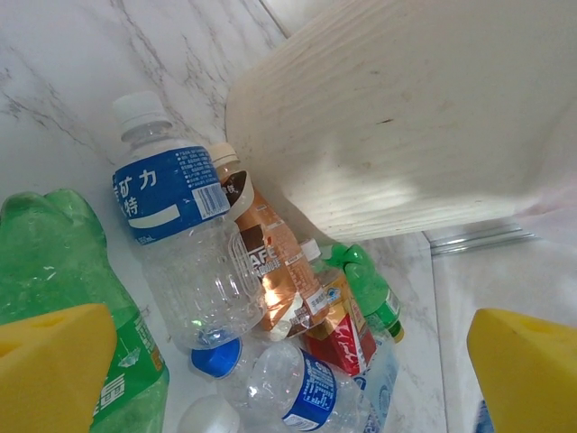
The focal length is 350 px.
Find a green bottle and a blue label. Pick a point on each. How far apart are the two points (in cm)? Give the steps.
Green bottle: at (55, 268), depth ≈ 14.5 cm
Blue label: at (169, 191), depth ≈ 20.0 cm
Gap across the image ≈ 4.6 cm
Depth gap = 20.0 - 14.5 = 5.5 cm
Total distance = √(gap across the image² + depth gap²) = √(4.6² + 5.5²) = 7.2 cm
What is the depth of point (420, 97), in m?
0.240
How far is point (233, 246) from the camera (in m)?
0.228
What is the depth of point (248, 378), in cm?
24.3
